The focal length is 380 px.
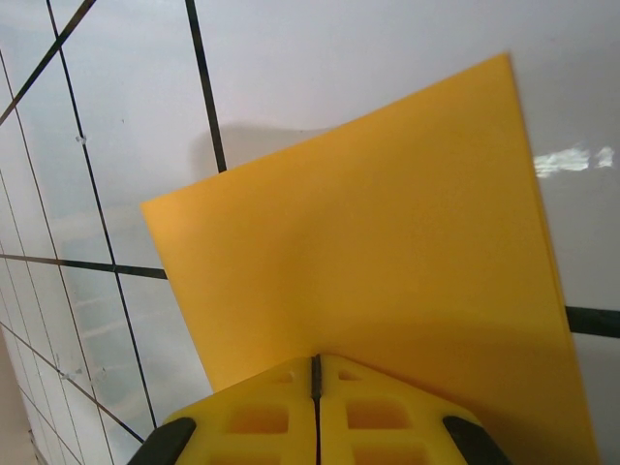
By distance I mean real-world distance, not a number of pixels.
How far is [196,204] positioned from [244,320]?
35 mm

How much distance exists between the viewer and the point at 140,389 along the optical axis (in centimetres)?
19.2

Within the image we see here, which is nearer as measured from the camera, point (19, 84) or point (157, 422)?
point (157, 422)

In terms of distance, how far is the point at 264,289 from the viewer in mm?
96

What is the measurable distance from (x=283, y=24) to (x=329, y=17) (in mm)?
12

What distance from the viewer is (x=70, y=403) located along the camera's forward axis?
0.326 m

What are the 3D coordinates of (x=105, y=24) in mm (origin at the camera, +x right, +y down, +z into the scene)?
(-70, -73, 130)

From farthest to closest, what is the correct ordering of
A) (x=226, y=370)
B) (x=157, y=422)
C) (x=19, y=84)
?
(x=19, y=84) → (x=157, y=422) → (x=226, y=370)

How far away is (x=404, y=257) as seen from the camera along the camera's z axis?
0.070 meters

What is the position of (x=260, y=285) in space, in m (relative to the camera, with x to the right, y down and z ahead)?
(-0.012, 0.012, 0.097)

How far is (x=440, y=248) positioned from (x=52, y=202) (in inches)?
9.19

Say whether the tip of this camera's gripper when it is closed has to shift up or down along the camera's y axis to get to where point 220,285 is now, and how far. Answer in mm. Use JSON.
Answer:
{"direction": "up", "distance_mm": 21}

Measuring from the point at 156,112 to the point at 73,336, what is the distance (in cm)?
21.4

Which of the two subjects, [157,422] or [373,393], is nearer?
[373,393]

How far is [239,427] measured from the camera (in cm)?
7.0

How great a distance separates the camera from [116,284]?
0.589ft

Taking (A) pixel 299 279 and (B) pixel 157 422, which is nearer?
(A) pixel 299 279

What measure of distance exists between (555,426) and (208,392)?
0.373ft

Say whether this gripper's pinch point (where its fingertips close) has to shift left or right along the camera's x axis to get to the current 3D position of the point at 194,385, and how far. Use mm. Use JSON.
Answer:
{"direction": "left", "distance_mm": 47}

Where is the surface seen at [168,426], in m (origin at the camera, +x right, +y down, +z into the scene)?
(-0.023, 0.031, 0.062)

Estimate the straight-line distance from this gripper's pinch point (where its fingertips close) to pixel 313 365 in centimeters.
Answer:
1.2

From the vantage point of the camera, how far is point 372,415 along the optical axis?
0.071m

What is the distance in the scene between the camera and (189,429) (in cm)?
6.1

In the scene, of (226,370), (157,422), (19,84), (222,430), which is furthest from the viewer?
(19,84)

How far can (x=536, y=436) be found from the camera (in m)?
0.063

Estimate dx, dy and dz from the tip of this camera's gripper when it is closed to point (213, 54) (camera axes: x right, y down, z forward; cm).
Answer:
(-2.6, -8.0, 0.2)

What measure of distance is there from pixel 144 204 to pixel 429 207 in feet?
0.338
